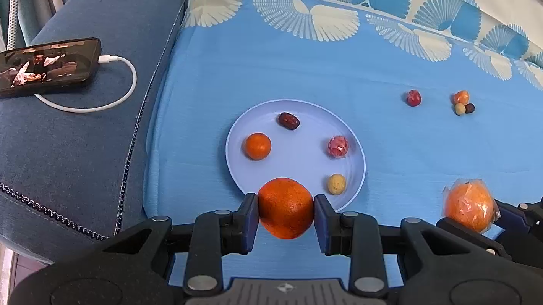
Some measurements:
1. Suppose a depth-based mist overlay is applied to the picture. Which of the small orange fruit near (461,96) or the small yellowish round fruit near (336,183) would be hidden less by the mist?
the small yellowish round fruit
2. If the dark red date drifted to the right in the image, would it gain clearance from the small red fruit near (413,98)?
no
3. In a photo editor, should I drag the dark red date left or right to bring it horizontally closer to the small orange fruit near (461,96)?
right
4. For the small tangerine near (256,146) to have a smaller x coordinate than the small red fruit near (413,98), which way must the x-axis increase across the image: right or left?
right
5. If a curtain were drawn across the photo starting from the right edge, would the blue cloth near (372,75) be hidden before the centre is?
yes
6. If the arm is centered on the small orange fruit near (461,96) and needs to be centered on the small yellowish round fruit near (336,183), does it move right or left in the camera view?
left
